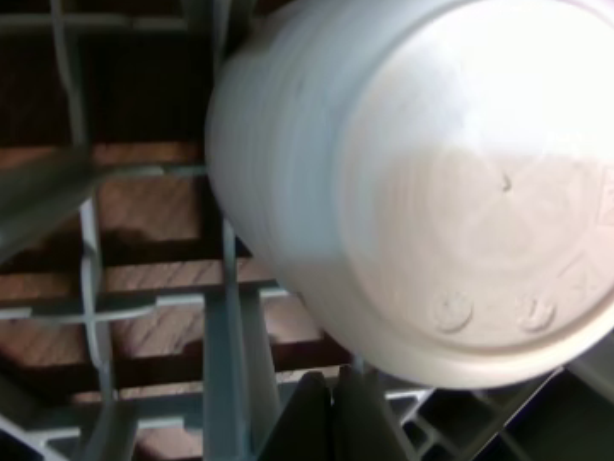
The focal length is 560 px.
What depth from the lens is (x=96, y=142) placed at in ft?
0.48

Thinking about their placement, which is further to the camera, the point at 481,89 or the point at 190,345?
the point at 190,345

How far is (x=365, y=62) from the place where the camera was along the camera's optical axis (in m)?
0.07

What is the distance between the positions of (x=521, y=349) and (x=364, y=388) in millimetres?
24

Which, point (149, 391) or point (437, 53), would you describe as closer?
point (437, 53)

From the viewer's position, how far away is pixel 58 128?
14.8 centimetres

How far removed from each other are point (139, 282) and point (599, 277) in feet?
0.40

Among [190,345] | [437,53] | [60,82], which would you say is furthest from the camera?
[190,345]

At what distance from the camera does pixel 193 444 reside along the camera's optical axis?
0.17 meters

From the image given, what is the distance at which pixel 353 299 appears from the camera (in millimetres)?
74

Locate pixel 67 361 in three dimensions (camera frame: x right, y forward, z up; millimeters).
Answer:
(-70, 164, -38)

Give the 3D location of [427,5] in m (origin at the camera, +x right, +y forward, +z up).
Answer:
(0.015, 0.068, 0.028)

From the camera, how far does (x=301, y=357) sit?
0.17 metres

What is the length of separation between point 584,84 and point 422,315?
3.7 cm

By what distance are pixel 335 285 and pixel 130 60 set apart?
0.324 feet

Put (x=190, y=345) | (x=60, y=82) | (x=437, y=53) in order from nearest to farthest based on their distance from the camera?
1. (x=437, y=53)
2. (x=60, y=82)
3. (x=190, y=345)

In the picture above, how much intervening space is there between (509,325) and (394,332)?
0.02 metres

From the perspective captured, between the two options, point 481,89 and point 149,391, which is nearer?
point 481,89

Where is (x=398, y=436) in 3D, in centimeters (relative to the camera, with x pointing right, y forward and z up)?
(1.2, 7.1, -2.6)

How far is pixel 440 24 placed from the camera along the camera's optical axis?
0.222 ft

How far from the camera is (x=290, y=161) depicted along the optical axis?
77mm

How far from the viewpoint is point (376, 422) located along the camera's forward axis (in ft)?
0.24

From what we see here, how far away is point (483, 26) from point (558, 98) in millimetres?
14
